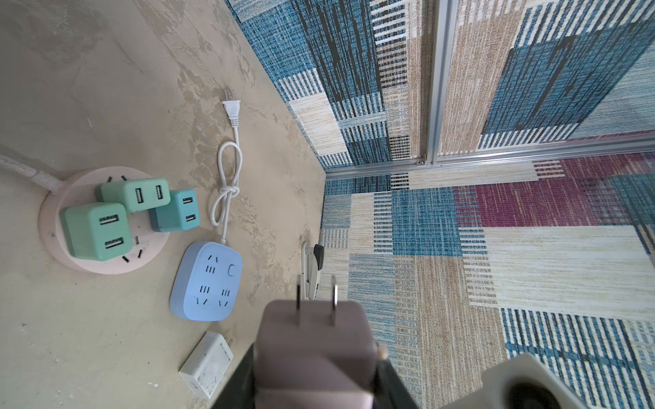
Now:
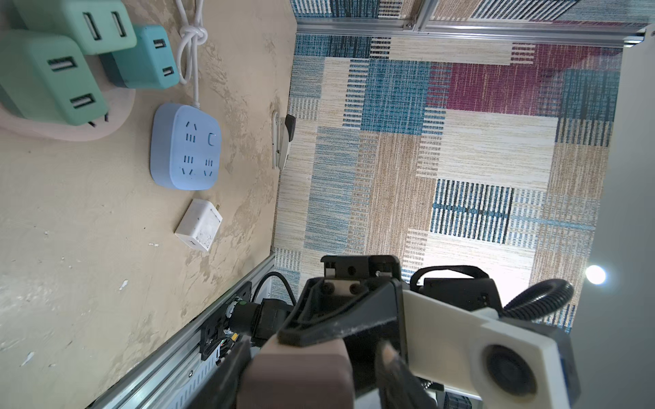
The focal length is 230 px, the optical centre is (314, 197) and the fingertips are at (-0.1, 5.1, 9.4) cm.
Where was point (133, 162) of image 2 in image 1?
[156, 292]
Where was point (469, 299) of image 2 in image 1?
out of view
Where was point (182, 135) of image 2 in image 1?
[202, 267]
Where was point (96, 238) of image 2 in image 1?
[96, 371]
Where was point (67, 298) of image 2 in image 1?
out of view
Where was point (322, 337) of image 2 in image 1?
out of view
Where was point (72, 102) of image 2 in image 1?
[106, 244]
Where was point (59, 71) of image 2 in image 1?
[105, 224]
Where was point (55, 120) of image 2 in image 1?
[93, 258]
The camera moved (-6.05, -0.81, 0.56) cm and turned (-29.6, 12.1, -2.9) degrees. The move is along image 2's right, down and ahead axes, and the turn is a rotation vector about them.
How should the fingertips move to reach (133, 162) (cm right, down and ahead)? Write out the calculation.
Match in image 1: (156, 292)
Lens distortion: small
With the camera's turn undone = (156, 292) rotated by (29.6, -12.1, 2.9) degrees = (84, 163)
Shift in x = 84 - 133 = -49 px
Pixels from centre = 84 - 314 = -230 px
Depth = (focal length * move right - pixels from centre * move ahead) / shift = (230 * (-6.05) - (-230) * 0.56) / (-49) = (-1391.5 - (-128.8)) / (-49) = -1262.7 / (-49) = 25.8 cm
Right of the camera: about -20.4 cm
Down from the camera: about -3.7 cm
From the fingertips = (right, down, depth) - fingertips = (-20.4, -3.7, 25.8) - (-0.1, 5.1, 9.4) = (-20.3, -8.8, 16.4) cm
Between the fingers? no
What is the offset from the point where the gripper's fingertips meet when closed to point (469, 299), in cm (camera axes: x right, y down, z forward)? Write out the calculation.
Match in image 1: out of view, so can't triangulate
Estimated depth: about 19.6 cm
Right of the camera: about 13.3 cm
Down from the camera: about 8.2 cm
From the fingertips = (right, down, depth) - fingertips = (13.3, 8.2, 19.6) - (-0.1, 5.1, 9.4) = (13.4, 3.1, 10.2) cm
Between the fingers? no
